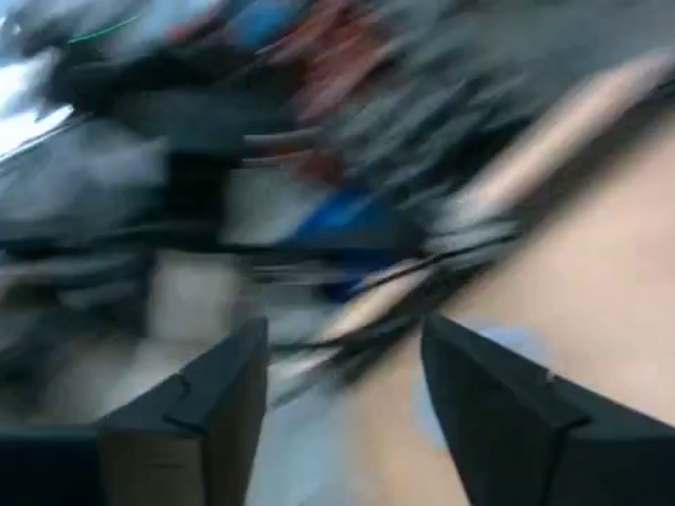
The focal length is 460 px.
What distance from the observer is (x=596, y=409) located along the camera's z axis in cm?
6.4

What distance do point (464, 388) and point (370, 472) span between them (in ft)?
1.689

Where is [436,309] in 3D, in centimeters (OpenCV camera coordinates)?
(13.5, 7.9, 64.1)

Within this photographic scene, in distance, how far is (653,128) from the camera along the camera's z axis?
0.568 metres

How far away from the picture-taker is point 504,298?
0.568 metres

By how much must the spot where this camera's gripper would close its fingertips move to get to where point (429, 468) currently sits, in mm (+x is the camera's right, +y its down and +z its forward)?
(96, 211, 380)

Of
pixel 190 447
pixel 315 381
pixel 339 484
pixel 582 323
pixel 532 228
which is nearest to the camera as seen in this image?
pixel 190 447

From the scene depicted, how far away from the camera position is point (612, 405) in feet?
0.217

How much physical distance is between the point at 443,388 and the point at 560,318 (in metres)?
0.456

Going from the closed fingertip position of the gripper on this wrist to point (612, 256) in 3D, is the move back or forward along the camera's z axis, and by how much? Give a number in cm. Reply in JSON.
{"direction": "forward", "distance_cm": 38.8}

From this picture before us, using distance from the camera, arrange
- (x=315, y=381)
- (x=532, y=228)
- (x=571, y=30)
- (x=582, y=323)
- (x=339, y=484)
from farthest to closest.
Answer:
1. (x=571, y=30)
2. (x=315, y=381)
3. (x=532, y=228)
4. (x=339, y=484)
5. (x=582, y=323)

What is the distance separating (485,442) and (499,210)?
0.608 m

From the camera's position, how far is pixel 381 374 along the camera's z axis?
0.637m

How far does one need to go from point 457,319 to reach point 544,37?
2570 mm

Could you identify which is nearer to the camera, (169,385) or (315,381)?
(169,385)

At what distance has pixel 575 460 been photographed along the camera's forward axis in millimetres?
57

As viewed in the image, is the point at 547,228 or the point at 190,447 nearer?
the point at 190,447

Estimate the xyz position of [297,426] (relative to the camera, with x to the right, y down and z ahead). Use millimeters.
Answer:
(-59, 250, 647)

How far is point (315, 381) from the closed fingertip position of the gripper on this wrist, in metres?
0.587

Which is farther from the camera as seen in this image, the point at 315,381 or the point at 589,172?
the point at 315,381

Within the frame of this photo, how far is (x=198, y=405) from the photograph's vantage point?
6.1 centimetres

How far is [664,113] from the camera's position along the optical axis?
0.571 meters

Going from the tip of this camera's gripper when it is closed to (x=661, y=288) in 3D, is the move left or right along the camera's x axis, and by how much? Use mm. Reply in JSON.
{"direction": "right", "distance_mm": 295}

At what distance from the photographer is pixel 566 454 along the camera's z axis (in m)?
0.059

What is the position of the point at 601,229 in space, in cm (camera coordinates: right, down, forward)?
(29.3, -2.6, 52.9)

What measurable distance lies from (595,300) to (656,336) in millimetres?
70

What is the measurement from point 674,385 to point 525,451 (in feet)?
1.327
